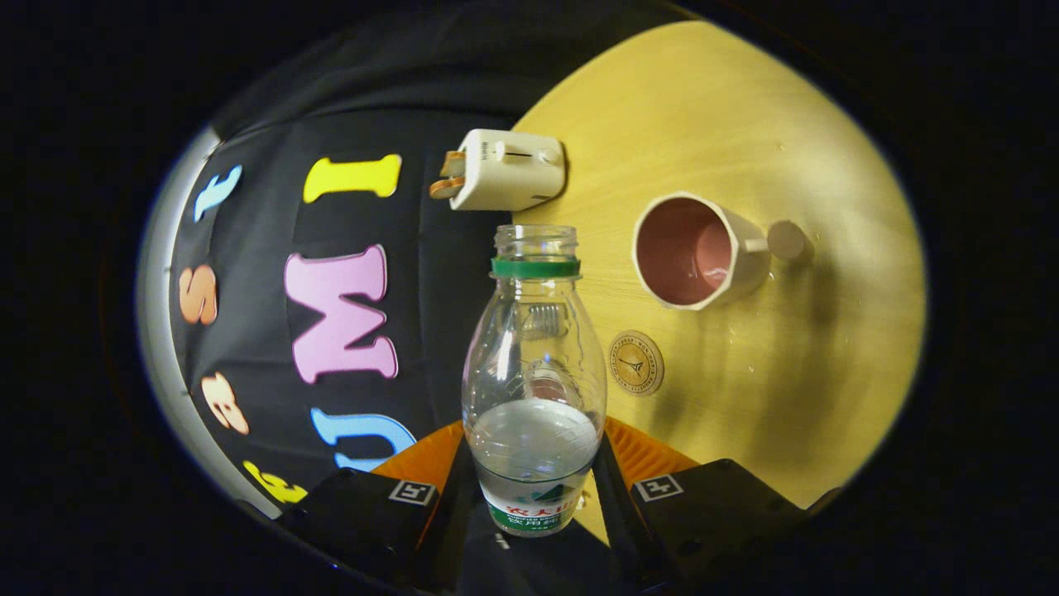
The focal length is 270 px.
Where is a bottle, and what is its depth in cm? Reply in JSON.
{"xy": [534, 382], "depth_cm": 8.8}
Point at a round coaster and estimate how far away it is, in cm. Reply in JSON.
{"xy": [638, 369], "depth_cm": 32.5}
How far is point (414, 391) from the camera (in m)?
0.61
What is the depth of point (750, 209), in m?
0.16
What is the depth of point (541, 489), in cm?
8.9
